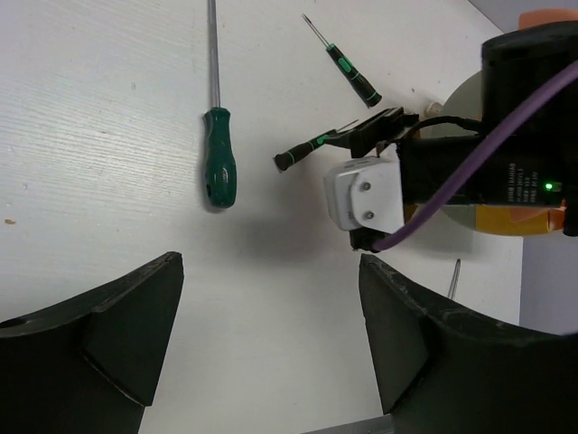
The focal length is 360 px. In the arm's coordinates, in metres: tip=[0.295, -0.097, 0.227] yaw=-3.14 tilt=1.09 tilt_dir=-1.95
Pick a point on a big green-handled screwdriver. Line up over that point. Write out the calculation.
Big green-handled screwdriver: at (219, 165)
Spot straight below the gripper: (142, 253)
Gap right in the picture ≈ 0.060 m
Gap up in the picture ≈ 0.084 m
Picture right, in the arm's axes = (cos(yaw), sin(yaw)) = (cos(-3.14), sin(-3.14)) = (-1.000, -0.002)
Picture up, in the arm's axes = (-sin(yaw), cos(yaw)) = (0.002, -1.000)
Move = gap right · picture right + gap up · picture up = 0.060 · (-1.000, -0.002) + 0.084 · (0.002, -1.000) = (-0.060, -0.084) m
Target = tip + move = (0.295, -0.097) + (-0.060, -0.084) = (0.235, -0.181) m
Distance to move = √((-0.060)² + (-0.084)²) = 0.103 m
Lined up to begin with (within 0.02 m)? 0.103 ≥ 0.02, so no
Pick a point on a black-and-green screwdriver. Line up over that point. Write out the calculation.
Black-and-green screwdriver: at (368, 94)
Spot straight below the gripper: (142, 253)
Gap right in the picture ≈ 0.271 m
Gap up in the picture ≈ 0.209 m
Picture right, in the arm's axes = (cos(yaw), sin(yaw)) = (cos(-3.14), sin(-3.14)) = (-1.000, -0.002)
Picture up, in the arm's axes = (-sin(yaw), cos(yaw)) = (0.002, -1.000)
Move = gap right · picture right + gap up · picture up = 0.271 · (-1.000, -0.002) + 0.209 · (0.002, -1.000) = (-0.271, -0.210) m
Target = tip + move = (0.295, -0.097) + (-0.271, -0.210) = (0.024, -0.307) m
Distance to move = √((-0.271)² + (-0.210)²) = 0.343 m
Lined up to begin with (within 0.02 m)? 0.343 ≥ 0.02, so no
